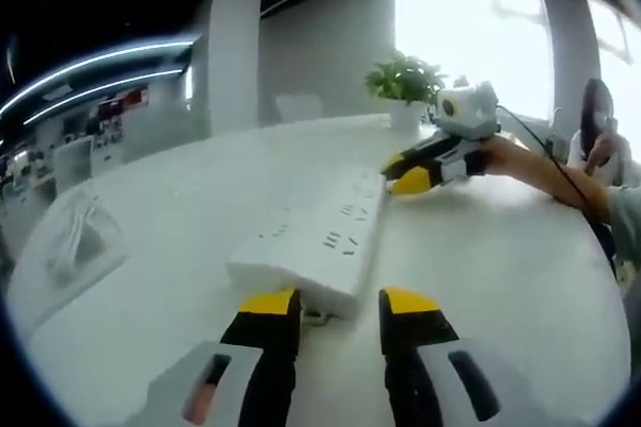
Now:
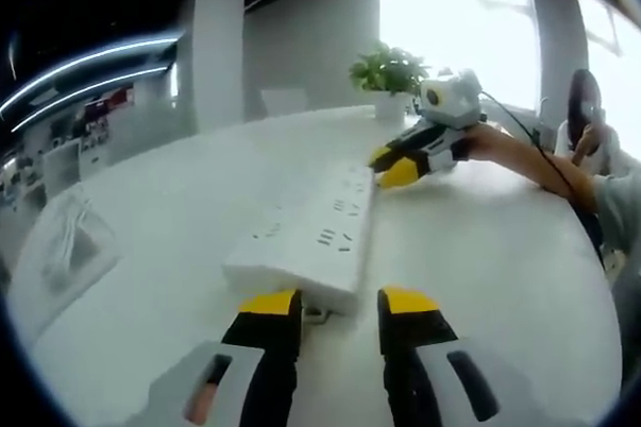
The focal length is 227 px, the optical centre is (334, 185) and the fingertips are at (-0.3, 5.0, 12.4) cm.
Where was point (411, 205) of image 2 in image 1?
[422, 213]
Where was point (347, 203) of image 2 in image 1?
[355, 208]
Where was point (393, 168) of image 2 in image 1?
[405, 176]
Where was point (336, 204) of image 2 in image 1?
[345, 208]
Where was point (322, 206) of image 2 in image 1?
[330, 210]
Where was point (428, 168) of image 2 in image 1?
[441, 177]
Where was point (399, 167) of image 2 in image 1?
[411, 175]
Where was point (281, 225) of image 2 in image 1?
[287, 227]
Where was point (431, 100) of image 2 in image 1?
[446, 110]
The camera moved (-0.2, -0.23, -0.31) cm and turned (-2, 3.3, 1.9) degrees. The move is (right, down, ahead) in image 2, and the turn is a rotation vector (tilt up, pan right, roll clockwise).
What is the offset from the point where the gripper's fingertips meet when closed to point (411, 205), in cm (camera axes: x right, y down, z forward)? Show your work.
Match in image 1: (422, 213)
Lens distortion: small
Without the rotation = (422, 213) rotated by (2, -3.3, -1.9) degrees = (408, 202)
Shift in x = 408 - 411 = -3 px, too small to triangulate
Estimated depth: about 23.5 cm
Right of the camera: about 8.4 cm
Down from the camera: about 2.1 cm
Offset = (right, down, depth) - fingertips = (8.4, 2.1, 23.5) - (-0.3, 5.0, 12.4) = (8.7, -2.9, 11.1) cm
Between the fingers? no
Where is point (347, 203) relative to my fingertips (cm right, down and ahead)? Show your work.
Match in image 1: (355, 208)
Lens distortion: small
Without the rotation = (355, 208) rotated by (2, -3.3, -1.9) degrees = (342, 199)
Shift in x = 342 - 347 = -5 px, too small to triangulate
Estimated depth: about 19.7 cm
Right of the camera = (x - centre x) * depth / focal length = (347 - 334) * 19.7 / 227 = 1.1 cm
Down from the camera = (y - centre y) * depth / focal length = (203 - 185) * 19.7 / 227 = 1.6 cm
Offset = (right, down, depth) - fingertips = (1.1, 1.6, 19.7) - (-0.3, 5.0, 12.4) = (1.4, -3.4, 7.3) cm
Between the fingers? no
